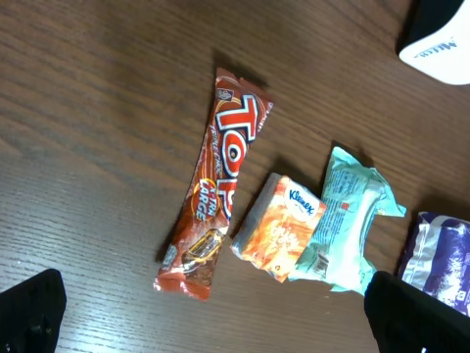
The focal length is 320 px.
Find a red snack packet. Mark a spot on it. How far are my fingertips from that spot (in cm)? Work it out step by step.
Where the fingertips would meet: pixel (209, 289), depth ≈ 9.5 cm
Red snack packet: pixel (242, 107), depth ≈ 22.6 cm
Ahead = object depth - fingertip depth = 22.6 - 9.5 = 13.1 cm
Right of the fingertips ≈ 2.2 cm
Down from the fingertips ≈ -8.3 cm
Total distance = √(ahead² + right² + down²) = √(13.1² + 2.2² + (-8.3)²) = 15.7 cm
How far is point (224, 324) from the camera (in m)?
0.283
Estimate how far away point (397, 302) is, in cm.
8.1
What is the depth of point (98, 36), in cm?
22.2
